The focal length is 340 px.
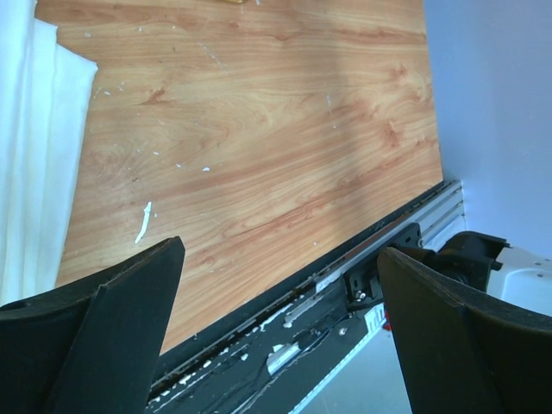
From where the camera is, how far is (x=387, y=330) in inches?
20.31

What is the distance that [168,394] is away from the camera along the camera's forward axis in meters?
0.28

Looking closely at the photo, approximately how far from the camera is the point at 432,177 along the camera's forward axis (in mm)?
605

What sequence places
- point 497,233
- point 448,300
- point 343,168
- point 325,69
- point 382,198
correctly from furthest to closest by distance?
point 497,233
point 382,198
point 343,168
point 325,69
point 448,300

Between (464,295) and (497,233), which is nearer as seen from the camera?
(464,295)

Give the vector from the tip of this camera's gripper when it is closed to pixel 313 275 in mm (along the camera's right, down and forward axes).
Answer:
(40, 61, 259)

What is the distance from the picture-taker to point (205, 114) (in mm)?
299

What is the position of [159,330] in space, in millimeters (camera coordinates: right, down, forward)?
(-45, 45, 124)

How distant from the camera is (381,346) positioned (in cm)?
50.3

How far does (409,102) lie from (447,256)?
0.27 meters

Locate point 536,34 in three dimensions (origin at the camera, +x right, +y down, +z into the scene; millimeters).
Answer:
(408, -282, 534)

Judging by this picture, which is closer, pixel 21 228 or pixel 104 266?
pixel 21 228

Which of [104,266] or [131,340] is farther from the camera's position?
[104,266]

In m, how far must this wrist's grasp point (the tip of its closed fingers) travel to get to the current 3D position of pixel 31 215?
0.17

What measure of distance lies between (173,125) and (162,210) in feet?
0.23

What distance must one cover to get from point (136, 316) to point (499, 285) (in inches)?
15.31

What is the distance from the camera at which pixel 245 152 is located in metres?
0.33

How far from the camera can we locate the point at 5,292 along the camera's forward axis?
195 mm

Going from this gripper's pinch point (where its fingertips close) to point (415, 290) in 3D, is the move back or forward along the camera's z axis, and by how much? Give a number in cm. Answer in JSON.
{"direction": "back", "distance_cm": 4.2}

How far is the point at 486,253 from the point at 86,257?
0.41 meters

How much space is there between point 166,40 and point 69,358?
26.8 centimetres

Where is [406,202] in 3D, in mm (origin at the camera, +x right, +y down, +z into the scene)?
(203, -13, 544)

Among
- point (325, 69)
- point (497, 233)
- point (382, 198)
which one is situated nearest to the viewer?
point (325, 69)

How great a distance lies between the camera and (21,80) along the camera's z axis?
19.5 centimetres

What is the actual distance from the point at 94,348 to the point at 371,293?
425 millimetres

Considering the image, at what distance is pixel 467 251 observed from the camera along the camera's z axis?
40.1 cm

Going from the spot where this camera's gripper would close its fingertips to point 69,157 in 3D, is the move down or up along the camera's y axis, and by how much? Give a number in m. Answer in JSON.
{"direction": "up", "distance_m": 0.053}
